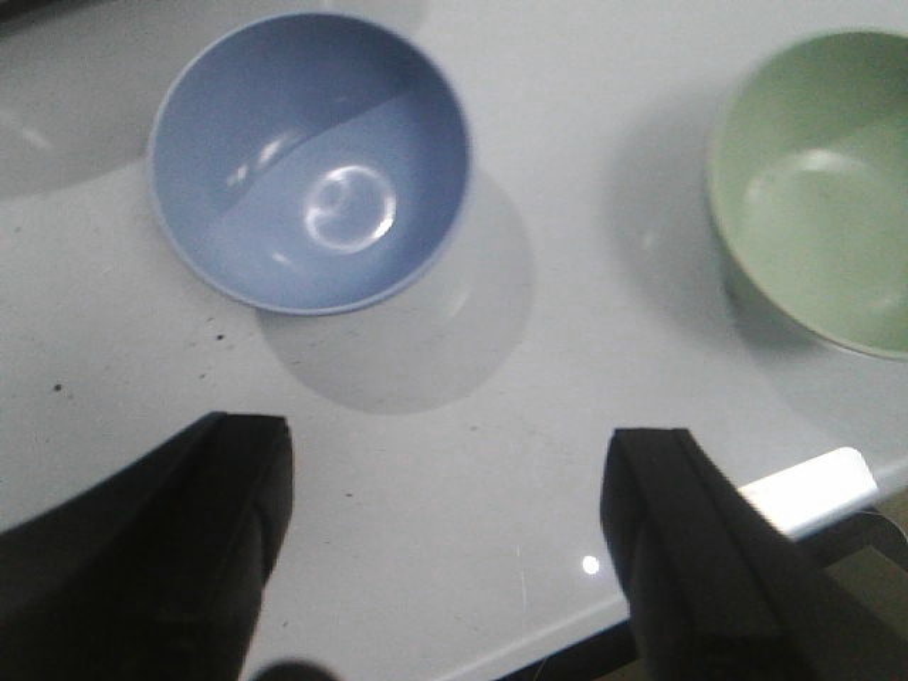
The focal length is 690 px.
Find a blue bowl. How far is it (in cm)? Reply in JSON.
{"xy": [309, 149], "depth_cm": 34.3}
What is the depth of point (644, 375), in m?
0.316
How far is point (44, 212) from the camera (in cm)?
34.8
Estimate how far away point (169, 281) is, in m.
0.337
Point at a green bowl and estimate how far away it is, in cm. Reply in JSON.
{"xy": [809, 149], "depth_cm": 33.0}
